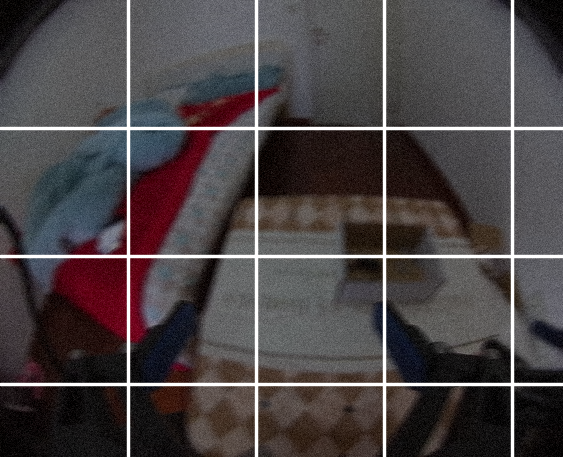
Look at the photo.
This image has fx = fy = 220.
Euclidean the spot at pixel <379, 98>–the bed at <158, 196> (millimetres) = 2139
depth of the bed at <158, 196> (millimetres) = 512
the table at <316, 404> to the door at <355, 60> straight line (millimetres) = 2288
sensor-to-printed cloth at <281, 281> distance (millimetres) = 381
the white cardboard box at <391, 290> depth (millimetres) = 296
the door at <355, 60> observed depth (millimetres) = 1395
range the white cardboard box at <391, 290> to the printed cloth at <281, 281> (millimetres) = 189
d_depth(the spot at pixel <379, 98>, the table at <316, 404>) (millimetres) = 1421
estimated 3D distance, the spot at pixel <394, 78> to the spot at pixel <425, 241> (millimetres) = 2049
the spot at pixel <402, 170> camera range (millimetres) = 1356
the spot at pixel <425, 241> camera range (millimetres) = 344
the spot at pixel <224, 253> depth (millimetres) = 435
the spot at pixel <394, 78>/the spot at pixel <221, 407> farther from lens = spot at pixel <394, 78>
